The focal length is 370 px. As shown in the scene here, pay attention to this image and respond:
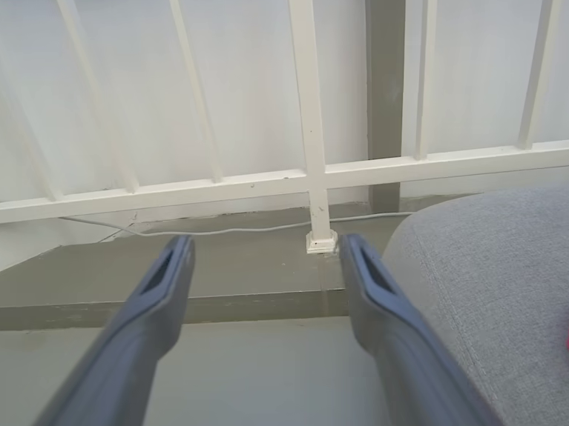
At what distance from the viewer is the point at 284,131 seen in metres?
0.936

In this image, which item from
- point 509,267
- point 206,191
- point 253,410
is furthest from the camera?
point 206,191

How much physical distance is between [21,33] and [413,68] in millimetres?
888

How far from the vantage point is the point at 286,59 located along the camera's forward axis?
2.783ft

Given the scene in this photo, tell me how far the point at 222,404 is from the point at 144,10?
841mm

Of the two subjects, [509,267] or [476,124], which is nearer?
[509,267]

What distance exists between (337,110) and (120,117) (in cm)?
56.2

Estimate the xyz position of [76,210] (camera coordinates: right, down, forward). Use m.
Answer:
(-0.468, -0.004, 0.780)

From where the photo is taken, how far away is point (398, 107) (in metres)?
0.843

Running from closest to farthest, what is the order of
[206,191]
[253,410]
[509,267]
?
[509,267] → [253,410] → [206,191]

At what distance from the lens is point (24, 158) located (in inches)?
33.56

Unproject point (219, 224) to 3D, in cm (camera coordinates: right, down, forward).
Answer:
(-17.6, 3.3, 96.7)

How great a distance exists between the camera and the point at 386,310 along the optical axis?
0.082m

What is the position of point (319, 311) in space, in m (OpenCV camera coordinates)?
(0.068, 0.196, 0.723)

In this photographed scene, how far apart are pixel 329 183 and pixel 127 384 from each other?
0.686 meters

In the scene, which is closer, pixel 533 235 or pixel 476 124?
pixel 533 235

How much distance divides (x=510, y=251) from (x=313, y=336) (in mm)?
440

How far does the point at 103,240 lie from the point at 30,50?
0.505m

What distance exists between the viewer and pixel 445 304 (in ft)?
1.062

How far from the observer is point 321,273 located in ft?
2.432

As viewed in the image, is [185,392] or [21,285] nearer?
[185,392]

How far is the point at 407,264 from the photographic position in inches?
15.69

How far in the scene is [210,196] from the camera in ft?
2.463
